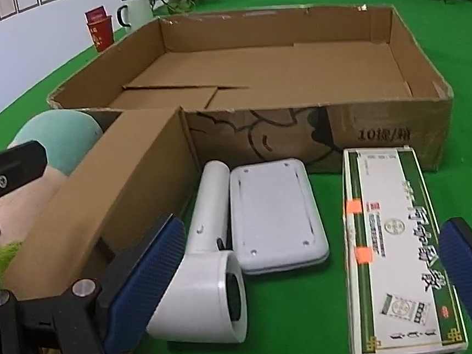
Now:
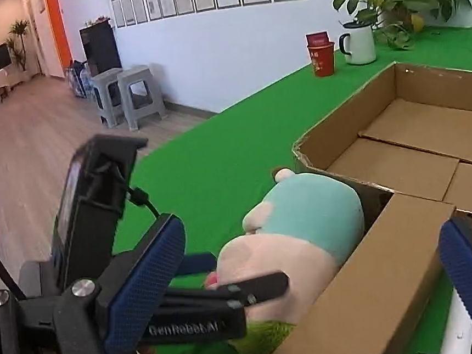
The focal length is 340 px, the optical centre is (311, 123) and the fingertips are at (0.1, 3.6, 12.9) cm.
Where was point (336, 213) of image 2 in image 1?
[69, 135]
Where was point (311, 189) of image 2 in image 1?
[49, 119]
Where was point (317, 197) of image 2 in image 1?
[53, 124]
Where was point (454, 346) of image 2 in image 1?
[195, 241]
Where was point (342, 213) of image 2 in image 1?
[76, 134]
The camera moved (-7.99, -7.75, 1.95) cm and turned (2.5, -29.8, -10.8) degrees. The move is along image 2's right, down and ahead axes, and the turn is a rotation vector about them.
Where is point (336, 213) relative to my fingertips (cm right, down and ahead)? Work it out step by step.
Match in image 1: (69, 135)
Lens distortion: too large to triangulate
Depth by eye ≈ 27.7 cm
Right of the camera ≈ 2.1 cm
Down from the camera ≈ 7.6 cm
Offset = (right, down, depth) − fingertips = (2.1, 7.6, 27.7) − (0.1, 3.6, 12.9) = (2.0, 4.0, 14.8) cm
Is that point where the fingertips would close? no
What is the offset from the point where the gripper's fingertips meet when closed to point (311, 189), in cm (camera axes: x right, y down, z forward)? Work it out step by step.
Match in image 1: (49, 119)
Lens distortion: too large to triangulate
Depth by eye ≈ 29.2 cm
Right of the camera = (x − centre x) × depth / focal length = (311 − 311) × 29.2 / 340 = 0.0 cm
Down from the camera = (y − centre y) × depth / focal length = (189 − 123) × 29.2 / 340 = 5.7 cm
Offset = (right, down, depth) − fingertips = (0.0, 5.7, 29.2) − (0.1, 3.6, 12.9) = (-0.1, 2.1, 16.3) cm
Is that point where the fingertips would close? no
